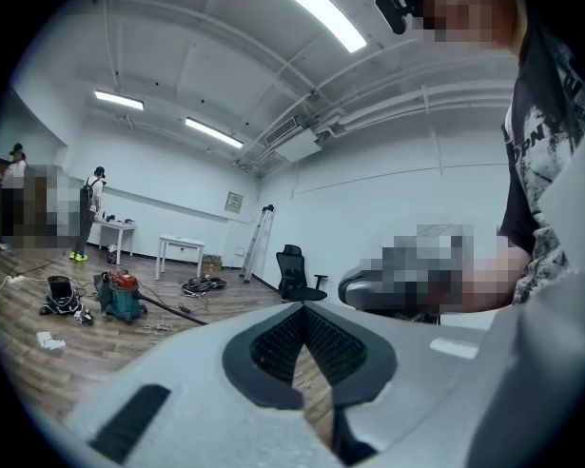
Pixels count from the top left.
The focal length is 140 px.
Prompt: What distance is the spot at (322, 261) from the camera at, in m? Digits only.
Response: 2.155

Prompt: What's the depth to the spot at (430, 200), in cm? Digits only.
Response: 117.8

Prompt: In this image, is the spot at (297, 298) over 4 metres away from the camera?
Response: No.

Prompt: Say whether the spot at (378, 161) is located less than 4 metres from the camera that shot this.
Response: Yes.

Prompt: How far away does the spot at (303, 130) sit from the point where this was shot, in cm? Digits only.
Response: 205.9

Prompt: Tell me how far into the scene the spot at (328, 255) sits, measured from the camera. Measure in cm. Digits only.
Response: 210.3

